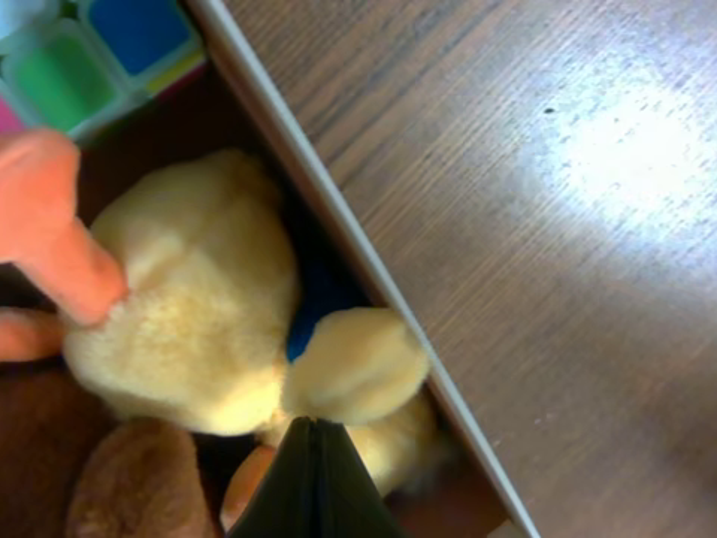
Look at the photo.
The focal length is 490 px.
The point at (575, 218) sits 0.200 m from the camera.
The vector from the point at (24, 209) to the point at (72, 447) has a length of 0.058 m.
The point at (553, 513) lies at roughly 0.242 m from the camera.
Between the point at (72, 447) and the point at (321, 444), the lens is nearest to the point at (321, 444).
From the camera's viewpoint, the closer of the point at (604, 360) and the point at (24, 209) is the point at (24, 209).
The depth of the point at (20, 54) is 0.091 m.
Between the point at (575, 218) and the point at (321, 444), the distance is 0.160 m.
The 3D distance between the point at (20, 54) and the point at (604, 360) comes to 0.236 m.
